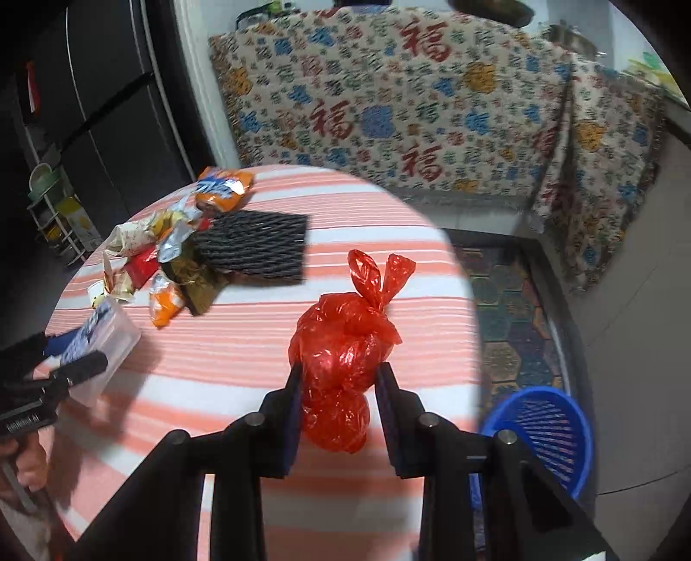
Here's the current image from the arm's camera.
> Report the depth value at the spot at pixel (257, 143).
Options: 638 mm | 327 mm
638 mm
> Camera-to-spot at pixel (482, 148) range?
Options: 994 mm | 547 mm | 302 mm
547 mm
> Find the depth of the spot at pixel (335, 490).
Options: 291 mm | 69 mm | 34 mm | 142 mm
142 mm
